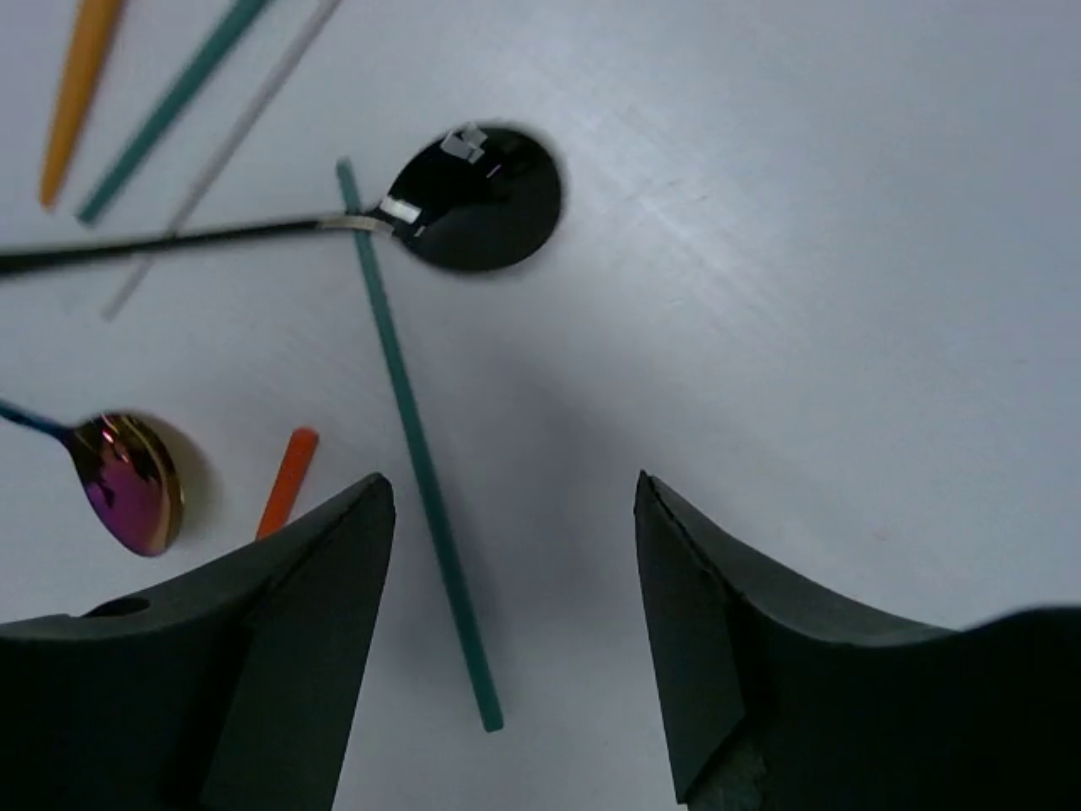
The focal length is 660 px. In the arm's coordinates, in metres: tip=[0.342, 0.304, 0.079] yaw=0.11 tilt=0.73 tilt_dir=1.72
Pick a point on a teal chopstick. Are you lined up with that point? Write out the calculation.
Teal chopstick: at (441, 531)
Going straight down, the gripper lands at: (528, 433)
Error right in the image: about -0.029 m
Error up in the image: about -0.034 m
Image right, in the arm's axes = (cos(yaw), sin(yaw)) = (cos(0.11), sin(0.11)) = (0.994, 0.110)
Image up, in the arm's axes = (-sin(yaw), cos(yaw)) = (-0.110, 0.994)
Move = error right * image right + error up * image up = -0.029 * (0.994, 0.110) + (-0.034) * (-0.110, 0.994) = (-0.025, -0.037) m
Target = tip + move = (0.342, 0.304) + (-0.025, -0.037) = (0.317, 0.267) m
Length of the move = sqrt((-0.025)^2 + (-0.037)^2) = 0.045 m
Lined up (within 0.02 m)? 0.045 >= 0.02, so no
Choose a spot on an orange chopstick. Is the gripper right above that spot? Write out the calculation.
Orange chopstick: at (301, 443)
Going straight down, the gripper lands at: (528, 433)
Error right in the image: about -0.075 m
Error up in the image: about -0.005 m
Image right, in the arm's axes = (cos(yaw), sin(yaw)) = (cos(0.11), sin(0.11)) = (0.994, 0.110)
Image up, in the arm's axes = (-sin(yaw), cos(yaw)) = (-0.110, 0.994)
Move = error right * image right + error up * image up = -0.075 * (0.994, 0.110) + (-0.005) * (-0.110, 0.994) = (-0.074, -0.013) m
Target = tip + move = (0.342, 0.304) + (-0.074, -0.013) = (0.268, 0.291) m
Length of the move = sqrt((-0.074)^2 + (-0.013)^2) = 0.075 m
Lined up (within 0.02 m)? 0.075 >= 0.02, so no
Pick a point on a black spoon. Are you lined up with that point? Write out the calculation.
Black spoon: at (475, 203)
Going straight down, the gripper lands at: (528, 433)
Error right in the image: about -0.014 m
Error up in the image: about 0.069 m
Image right, in the arm's axes = (cos(yaw), sin(yaw)) = (cos(0.11), sin(0.11)) = (0.994, 0.110)
Image up, in the arm's axes = (-sin(yaw), cos(yaw)) = (-0.110, 0.994)
Move = error right * image right + error up * image up = -0.014 * (0.994, 0.110) + 0.069 * (-0.110, 0.994) = (-0.022, 0.067) m
Target = tip + move = (0.342, 0.304) + (-0.022, 0.067) = (0.320, 0.371) m
Length of the move = sqrt((-0.022)^2 + 0.067^2) = 0.071 m
Lined up (within 0.02 m)? 0.071 >= 0.02, so no
